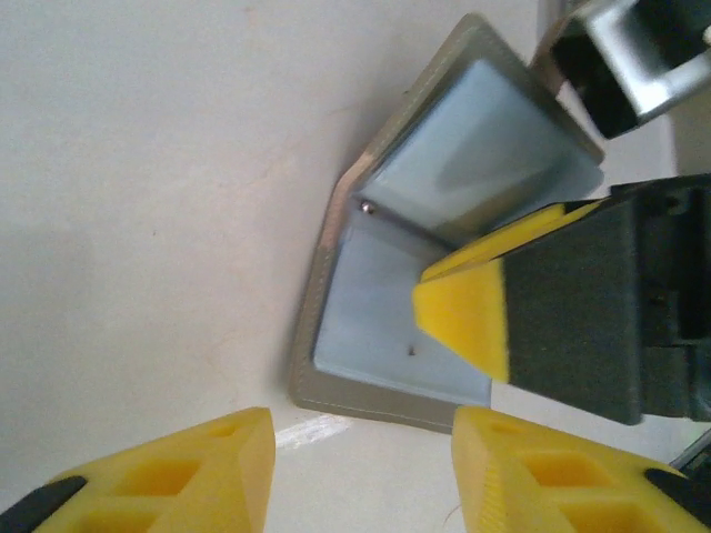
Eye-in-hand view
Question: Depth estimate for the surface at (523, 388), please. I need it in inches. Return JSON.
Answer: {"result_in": 4.8}

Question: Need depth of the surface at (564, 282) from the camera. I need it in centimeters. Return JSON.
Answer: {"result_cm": 11.4}

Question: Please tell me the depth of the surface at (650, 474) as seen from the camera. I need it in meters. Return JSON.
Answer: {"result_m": 0.061}

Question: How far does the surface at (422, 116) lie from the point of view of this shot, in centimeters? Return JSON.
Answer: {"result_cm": 14.4}

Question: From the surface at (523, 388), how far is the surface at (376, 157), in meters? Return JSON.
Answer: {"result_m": 0.092}

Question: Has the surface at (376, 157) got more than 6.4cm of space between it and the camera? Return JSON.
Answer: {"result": true}

